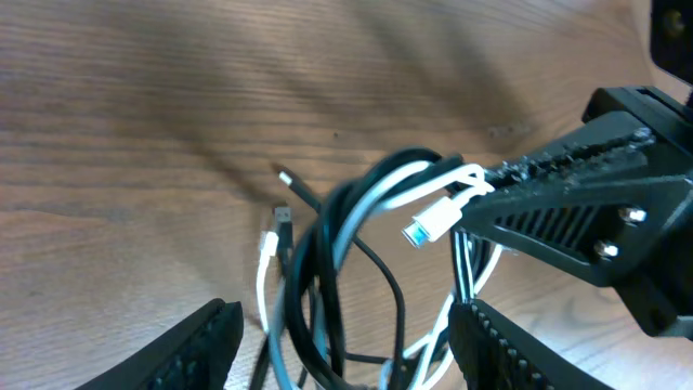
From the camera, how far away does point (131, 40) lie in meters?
0.25

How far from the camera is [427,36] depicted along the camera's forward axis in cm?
39.9

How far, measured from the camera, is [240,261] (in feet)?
0.84

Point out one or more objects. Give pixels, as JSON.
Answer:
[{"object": "white cord", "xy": [379, 190]}]

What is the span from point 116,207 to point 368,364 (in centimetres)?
22.3

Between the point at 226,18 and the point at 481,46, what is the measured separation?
31.7cm

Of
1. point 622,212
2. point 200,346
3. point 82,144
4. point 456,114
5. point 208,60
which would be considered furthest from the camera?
point 456,114

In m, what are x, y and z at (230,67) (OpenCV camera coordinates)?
(-0.094, -0.101, 0.278)

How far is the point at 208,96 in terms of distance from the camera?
265 mm

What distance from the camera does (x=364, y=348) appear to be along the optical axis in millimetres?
293

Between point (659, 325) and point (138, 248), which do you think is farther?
point (138, 248)

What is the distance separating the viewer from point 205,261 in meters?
0.24

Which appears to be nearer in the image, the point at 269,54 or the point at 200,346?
the point at 200,346

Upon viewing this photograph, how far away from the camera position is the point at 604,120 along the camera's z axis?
15.3 centimetres

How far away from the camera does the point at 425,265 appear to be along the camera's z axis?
1.113 ft

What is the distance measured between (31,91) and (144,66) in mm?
66

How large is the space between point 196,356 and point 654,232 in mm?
160

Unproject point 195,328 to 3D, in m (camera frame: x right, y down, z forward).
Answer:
(-0.033, 0.029, 0.075)
